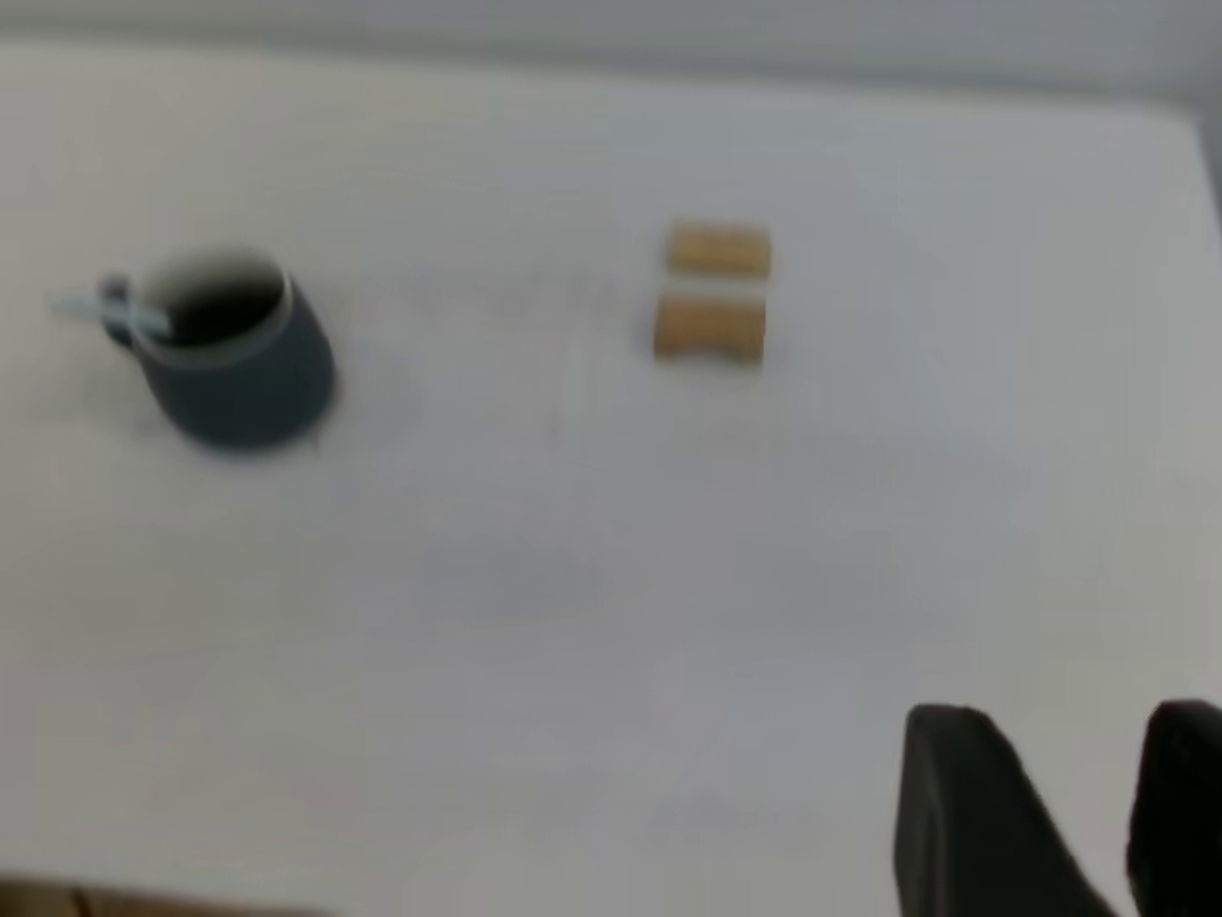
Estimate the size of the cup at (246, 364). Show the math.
Actual size ≈ 11.1 cm
Endpoints: (156, 269), (309, 430)
Size in pixels = √((309 − 156)² + (430 − 269)²) = 222 px
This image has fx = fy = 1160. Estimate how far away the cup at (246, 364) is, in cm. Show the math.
Depth = focal length × actual size / size in pixels = 1160 × 11.1 / 222 = 58.0 cm
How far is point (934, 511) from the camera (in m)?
0.602
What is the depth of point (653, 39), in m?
0.779
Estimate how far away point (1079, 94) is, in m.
0.776
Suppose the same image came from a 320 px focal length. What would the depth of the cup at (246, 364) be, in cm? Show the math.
Depth = focal length × actual size / size in pixels = 320 × 11.1 / 222 = 16.0 cm
